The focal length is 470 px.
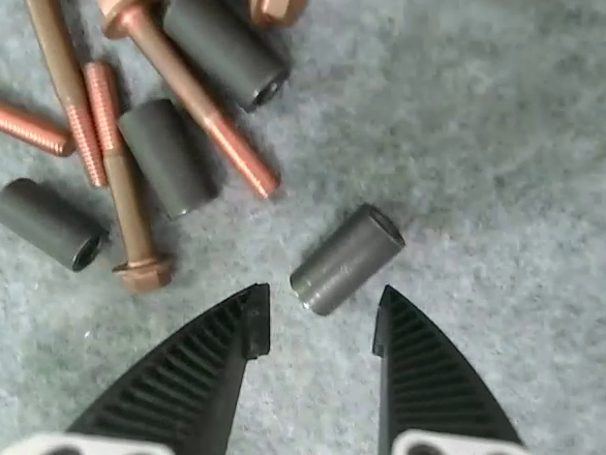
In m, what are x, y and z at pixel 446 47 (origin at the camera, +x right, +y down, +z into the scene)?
(0.041, -0.051, 0.133)

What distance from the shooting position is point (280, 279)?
16.0 cm

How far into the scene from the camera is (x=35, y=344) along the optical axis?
0.186 m

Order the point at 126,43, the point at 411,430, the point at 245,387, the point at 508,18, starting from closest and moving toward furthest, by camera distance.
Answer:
the point at 411,430
the point at 508,18
the point at 126,43
the point at 245,387

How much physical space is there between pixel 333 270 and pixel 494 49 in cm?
7.8

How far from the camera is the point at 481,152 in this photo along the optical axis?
0.453 ft

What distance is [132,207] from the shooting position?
0.152 m

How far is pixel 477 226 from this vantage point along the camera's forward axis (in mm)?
144

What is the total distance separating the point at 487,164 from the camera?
139 mm

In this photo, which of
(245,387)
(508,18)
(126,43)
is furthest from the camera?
(245,387)

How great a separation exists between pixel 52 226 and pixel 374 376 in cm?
11.9

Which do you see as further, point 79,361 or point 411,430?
point 79,361

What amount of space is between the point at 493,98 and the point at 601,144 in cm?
3.3

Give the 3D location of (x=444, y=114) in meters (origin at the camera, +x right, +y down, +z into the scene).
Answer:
(0.042, -0.033, 0.137)

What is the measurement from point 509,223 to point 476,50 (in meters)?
0.052

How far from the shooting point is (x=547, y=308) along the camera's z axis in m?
0.146

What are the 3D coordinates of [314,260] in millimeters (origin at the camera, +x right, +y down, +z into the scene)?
(4, 10, 144)

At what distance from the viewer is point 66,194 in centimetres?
16.7

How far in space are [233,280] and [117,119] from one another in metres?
0.065

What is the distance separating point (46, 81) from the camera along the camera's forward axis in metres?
0.158

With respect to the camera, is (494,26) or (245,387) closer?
(494,26)

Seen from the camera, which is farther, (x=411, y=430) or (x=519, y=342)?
(x=519, y=342)

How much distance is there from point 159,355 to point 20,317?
0.385 feet
